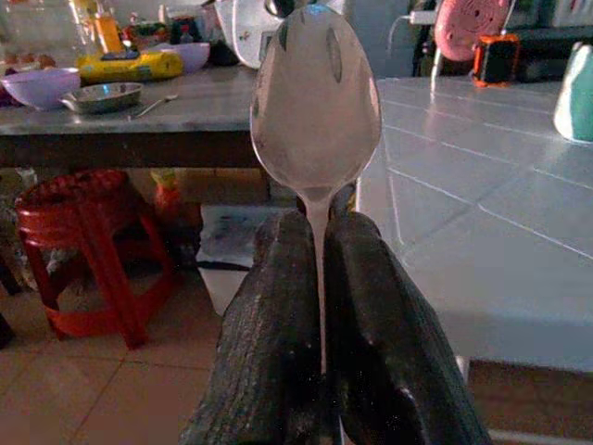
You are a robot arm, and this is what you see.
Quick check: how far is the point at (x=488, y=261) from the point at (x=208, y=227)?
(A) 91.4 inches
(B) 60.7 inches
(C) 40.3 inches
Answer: (C) 40.3 inches
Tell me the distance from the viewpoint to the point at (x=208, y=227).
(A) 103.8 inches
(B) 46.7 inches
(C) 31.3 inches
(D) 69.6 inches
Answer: (B) 46.7 inches
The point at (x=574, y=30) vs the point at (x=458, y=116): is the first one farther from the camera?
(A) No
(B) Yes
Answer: (B) Yes
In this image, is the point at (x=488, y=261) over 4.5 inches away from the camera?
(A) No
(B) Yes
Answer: (B) Yes
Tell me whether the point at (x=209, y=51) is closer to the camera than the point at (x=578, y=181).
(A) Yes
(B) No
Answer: (B) No
